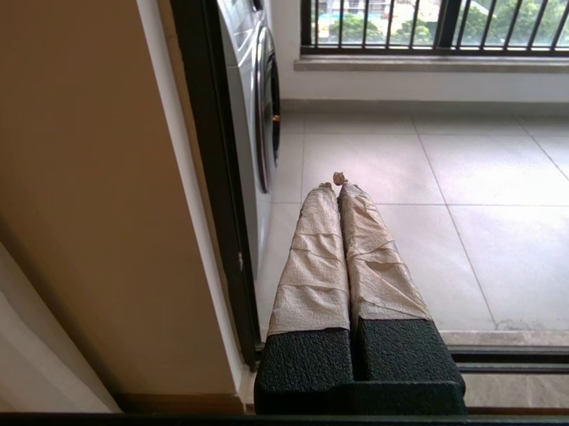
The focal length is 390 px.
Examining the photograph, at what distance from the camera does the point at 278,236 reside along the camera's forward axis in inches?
55.50

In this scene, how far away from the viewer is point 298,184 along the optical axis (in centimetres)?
162.8

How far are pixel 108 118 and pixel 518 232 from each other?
4.651 feet

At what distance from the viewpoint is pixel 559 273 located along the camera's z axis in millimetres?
1222

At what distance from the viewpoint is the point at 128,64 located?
39.5 cm

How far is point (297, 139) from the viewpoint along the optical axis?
6.138 feet

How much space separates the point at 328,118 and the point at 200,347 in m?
1.533

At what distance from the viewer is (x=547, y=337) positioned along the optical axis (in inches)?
41.50

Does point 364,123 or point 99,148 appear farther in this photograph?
point 364,123

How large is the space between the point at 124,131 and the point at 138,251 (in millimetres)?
186

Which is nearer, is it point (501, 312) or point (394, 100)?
point (501, 312)

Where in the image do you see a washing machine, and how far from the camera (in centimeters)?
(255, 106), 93.7 centimeters

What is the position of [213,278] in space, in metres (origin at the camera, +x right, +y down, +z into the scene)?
(-0.117, 0.111, 0.649)

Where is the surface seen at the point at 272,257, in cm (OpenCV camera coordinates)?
(-3.8, 15.6, 134.0)

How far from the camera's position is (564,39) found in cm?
182.9

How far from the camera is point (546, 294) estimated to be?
116.5 cm

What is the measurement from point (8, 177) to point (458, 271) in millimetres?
1225

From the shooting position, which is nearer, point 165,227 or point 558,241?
point 165,227
